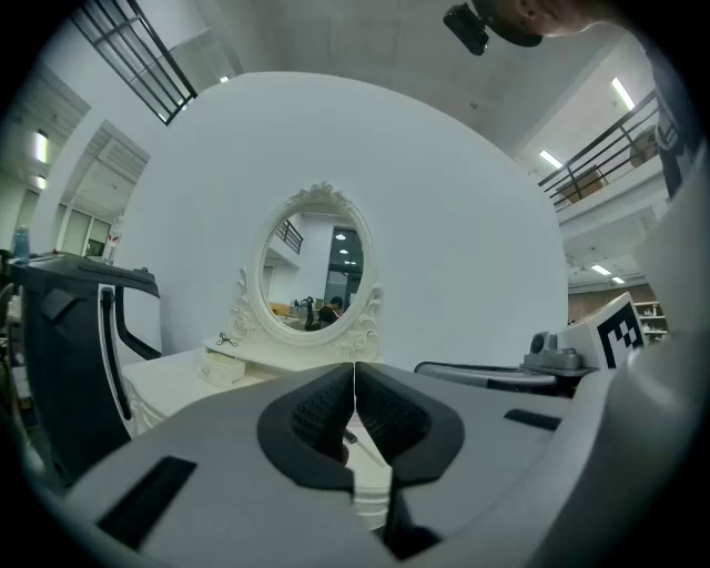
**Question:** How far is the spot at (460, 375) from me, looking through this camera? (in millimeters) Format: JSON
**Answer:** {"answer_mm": 97}

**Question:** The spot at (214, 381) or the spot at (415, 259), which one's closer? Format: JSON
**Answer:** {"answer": "spot at (214, 381)"}

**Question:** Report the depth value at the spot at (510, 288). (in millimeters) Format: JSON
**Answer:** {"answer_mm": 656}

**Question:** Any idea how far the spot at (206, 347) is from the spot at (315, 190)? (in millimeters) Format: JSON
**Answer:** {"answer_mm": 827}

